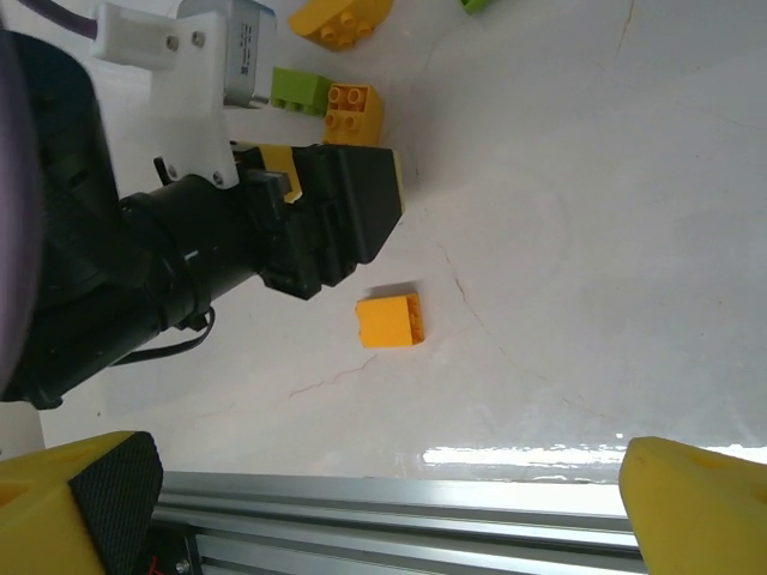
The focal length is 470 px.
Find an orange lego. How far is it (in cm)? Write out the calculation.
Location: (390, 321)
Edges: (358, 326), (422, 318)
Apparent size = sqrt((422 - 358)^2 + (326 - 318)^2) = 64 px
True size: about 4.3 cm
Depth = focal length * true size / apparent size = 470 * 4.3 / 64 = 31.6 cm
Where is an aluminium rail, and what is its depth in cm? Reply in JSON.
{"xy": [396, 521], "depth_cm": 33.1}
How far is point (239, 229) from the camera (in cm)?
20.5
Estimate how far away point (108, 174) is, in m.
0.14
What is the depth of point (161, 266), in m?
0.18
